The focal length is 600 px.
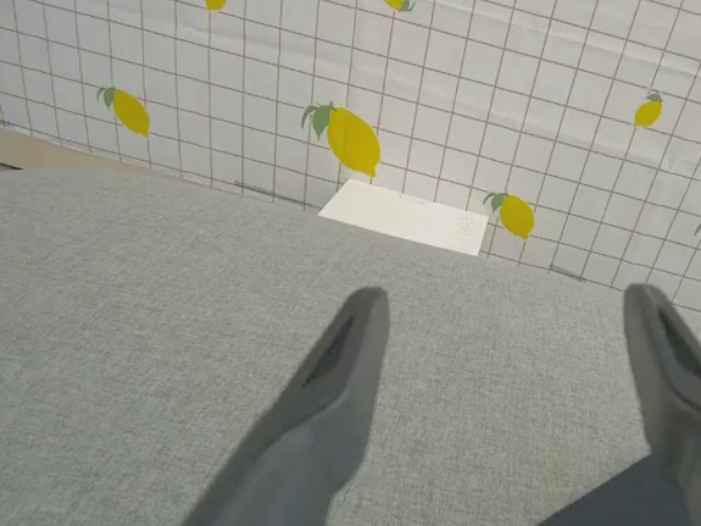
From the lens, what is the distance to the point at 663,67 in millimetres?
664

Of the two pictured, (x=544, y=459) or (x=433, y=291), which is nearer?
(x=544, y=459)

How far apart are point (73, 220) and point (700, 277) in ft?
2.499

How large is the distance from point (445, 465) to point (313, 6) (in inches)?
27.06

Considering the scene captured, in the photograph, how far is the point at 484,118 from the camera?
30.36 inches

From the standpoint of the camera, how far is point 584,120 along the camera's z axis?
0.728 metres

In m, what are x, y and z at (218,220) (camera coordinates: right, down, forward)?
(-0.071, -0.024, 0.359)

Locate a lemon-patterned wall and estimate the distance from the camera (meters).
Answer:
(435, 28), 0.737 meters

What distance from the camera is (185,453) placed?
222 mm

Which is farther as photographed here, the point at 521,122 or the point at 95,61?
the point at 95,61

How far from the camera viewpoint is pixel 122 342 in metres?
0.268

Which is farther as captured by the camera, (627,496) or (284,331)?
(284,331)

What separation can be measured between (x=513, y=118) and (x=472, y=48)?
103 millimetres

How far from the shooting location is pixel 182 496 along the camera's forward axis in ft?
0.678

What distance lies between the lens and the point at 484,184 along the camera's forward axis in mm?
817

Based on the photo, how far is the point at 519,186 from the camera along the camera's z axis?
800 mm

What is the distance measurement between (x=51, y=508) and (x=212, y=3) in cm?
74.2

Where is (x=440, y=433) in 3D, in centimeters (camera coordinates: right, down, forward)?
(3.5, 6.6, 23.2)
